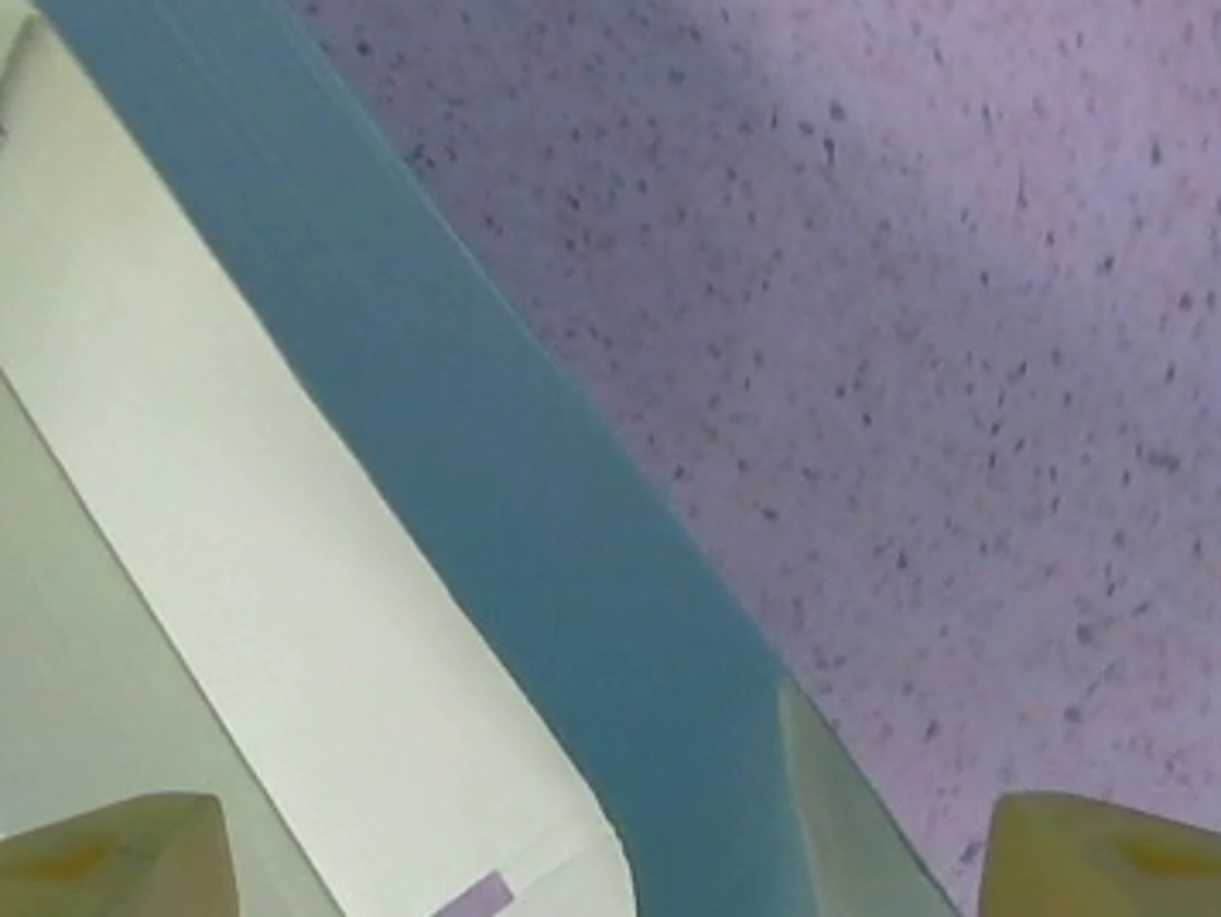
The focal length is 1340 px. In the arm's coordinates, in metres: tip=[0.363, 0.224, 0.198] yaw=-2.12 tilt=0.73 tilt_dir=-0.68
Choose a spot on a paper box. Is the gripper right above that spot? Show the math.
Paper box: pixel (152, 467)
Spot straight below the gripper: (523, 794)
Offset right in the picture ≈ -0.059 m
Offset up in the picture ≈ 0.050 m
Picture right, in the arm's axes = (cos(yaw), sin(yaw)) = (cos(-2.12), sin(-2.12)) = (-0.522, -0.853)
Picture up, in the arm's axes = (-sin(yaw), cos(yaw)) = (0.853, -0.522)
Move = offset right × picture right + offset up × picture up = -0.059 × (-0.522, -0.853) + 0.050 × (0.853, -0.522) = (0.073, 0.024) m
Goal = tip + move = (0.363, 0.224) + (0.073, 0.024) = (0.436, 0.248) m
Distance to move = √(0.073² + 0.024²) = 0.077 m
Lined up (within 0.02 m)? 0.077 ≥ 0.02, so no
